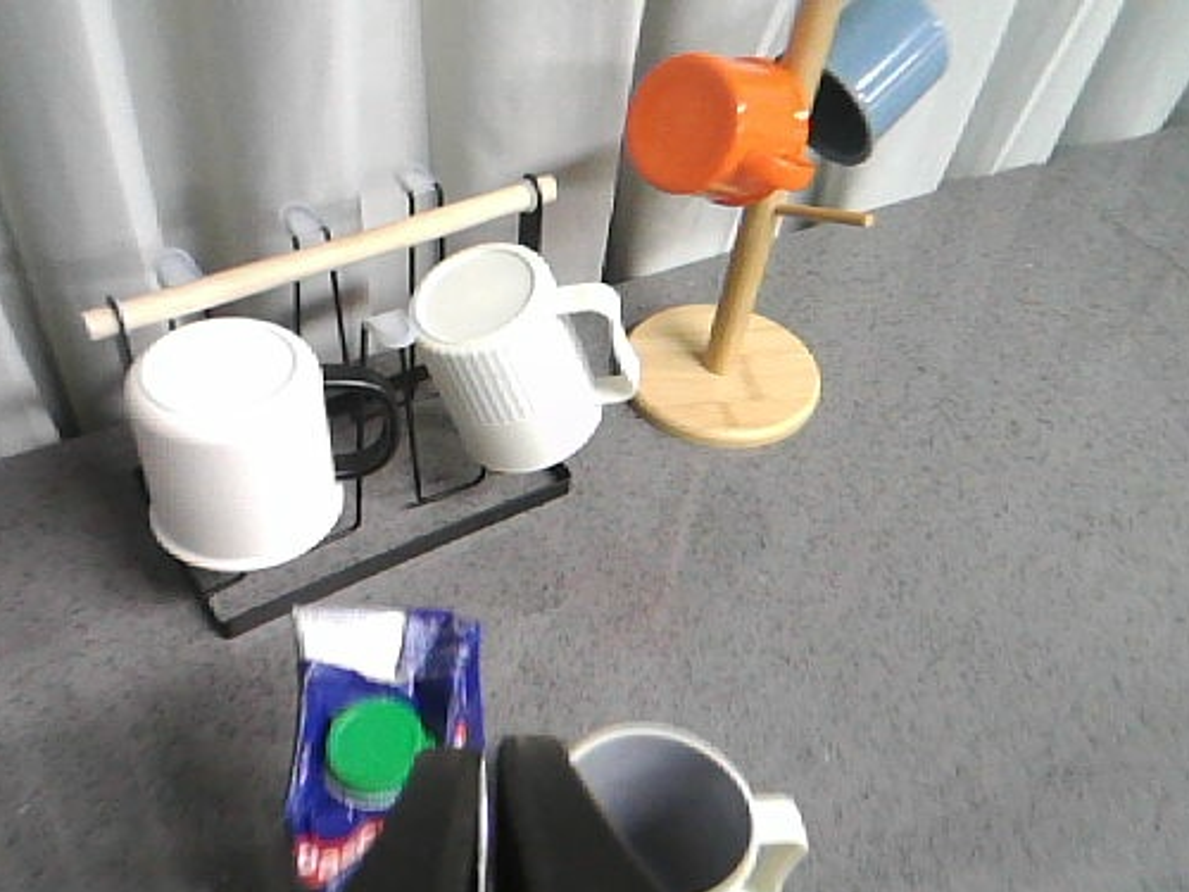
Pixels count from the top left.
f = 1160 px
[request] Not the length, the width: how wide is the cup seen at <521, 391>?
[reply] 10.2 centimeters
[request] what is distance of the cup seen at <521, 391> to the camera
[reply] 59.1 centimeters
